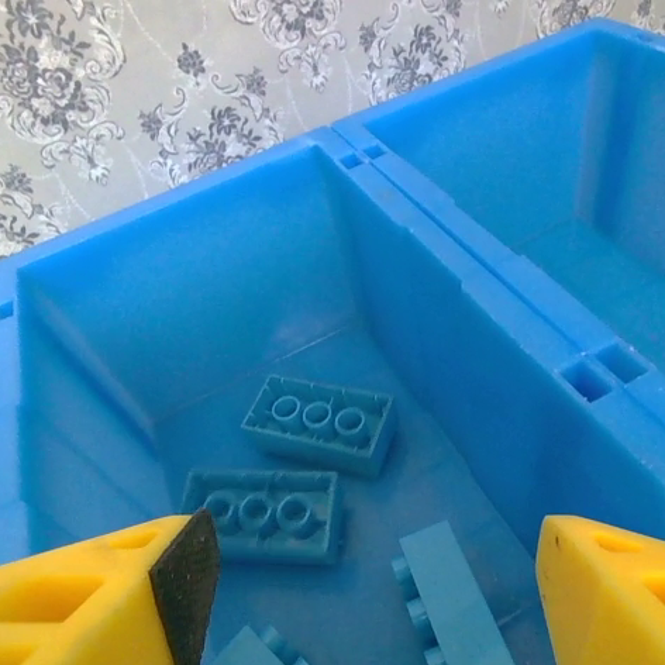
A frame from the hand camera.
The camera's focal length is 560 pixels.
Query: Drag the bright blue bin @ <143, 324> horizontally toward the nearest side edge of the frame. Which of its sides is at the front, left or right?
Result: left
Query: Hauling the light blue lego @ <450, 613> over to the blue brick @ <281, 517>, which side of the light blue lego @ <450, 613> is the trailing side, right or left?
Result: right
Query: If the photo is flipped horizontally, on which side of the blue brick @ <281, 517> would the light blue lego @ <450, 613> appear: left or right?
Result: left
